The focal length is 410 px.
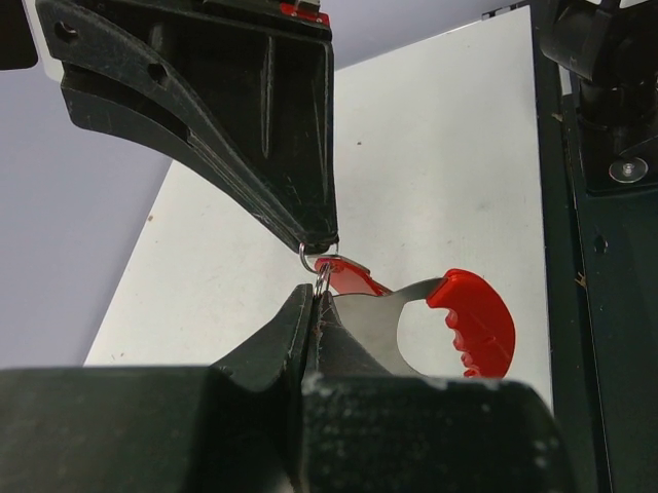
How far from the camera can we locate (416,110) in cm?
57.2

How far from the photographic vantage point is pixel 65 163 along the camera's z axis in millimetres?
683

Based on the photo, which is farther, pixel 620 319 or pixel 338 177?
pixel 338 177

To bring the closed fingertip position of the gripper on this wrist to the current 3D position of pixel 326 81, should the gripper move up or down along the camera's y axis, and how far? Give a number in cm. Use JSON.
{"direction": "up", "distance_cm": 8.1}

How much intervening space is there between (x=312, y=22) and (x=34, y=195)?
26.54 inches

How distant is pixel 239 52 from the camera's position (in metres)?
0.142

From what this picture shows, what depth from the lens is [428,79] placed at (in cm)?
59.0

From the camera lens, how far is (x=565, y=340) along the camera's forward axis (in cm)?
35.0

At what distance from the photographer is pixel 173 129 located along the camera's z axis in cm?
15.3

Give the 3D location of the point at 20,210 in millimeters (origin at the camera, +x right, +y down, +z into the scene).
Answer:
(-477, -64, 620)

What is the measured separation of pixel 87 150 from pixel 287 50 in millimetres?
716

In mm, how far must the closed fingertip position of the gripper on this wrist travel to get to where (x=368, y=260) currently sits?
345

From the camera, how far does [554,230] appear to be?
1.314 ft

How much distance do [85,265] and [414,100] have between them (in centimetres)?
61.2

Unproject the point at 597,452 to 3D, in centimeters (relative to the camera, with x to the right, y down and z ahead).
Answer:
(20.5, 15.3, 30.3)

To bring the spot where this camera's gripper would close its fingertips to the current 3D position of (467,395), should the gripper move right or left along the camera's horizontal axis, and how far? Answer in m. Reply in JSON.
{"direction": "right", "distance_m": 0.016}

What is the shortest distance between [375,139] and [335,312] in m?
0.507

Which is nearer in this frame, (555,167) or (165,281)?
(555,167)

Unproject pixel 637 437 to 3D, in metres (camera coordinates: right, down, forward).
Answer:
(0.229, 0.137, 0.295)

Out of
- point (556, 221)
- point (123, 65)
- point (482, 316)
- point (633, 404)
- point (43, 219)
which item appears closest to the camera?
point (123, 65)

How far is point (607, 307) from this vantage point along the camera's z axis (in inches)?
13.52

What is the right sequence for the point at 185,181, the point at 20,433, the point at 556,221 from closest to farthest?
the point at 20,433 < the point at 556,221 < the point at 185,181

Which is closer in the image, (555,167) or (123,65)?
(123,65)

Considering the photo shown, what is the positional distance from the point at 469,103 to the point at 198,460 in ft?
1.888

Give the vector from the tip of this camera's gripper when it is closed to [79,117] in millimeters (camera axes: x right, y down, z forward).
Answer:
(-97, -72, 15)

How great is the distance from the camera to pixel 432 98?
0.568 metres

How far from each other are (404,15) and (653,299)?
0.561 metres
